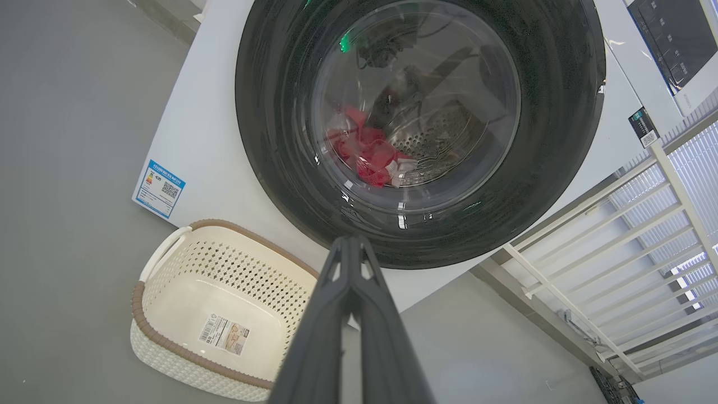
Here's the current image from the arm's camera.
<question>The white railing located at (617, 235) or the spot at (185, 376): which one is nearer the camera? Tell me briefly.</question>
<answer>The spot at (185, 376) is nearer.</answer>
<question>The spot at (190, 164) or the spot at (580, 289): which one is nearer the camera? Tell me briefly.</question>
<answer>The spot at (190, 164) is nearer.</answer>
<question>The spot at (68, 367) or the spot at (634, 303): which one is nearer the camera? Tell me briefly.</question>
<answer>The spot at (68, 367) is nearer.</answer>
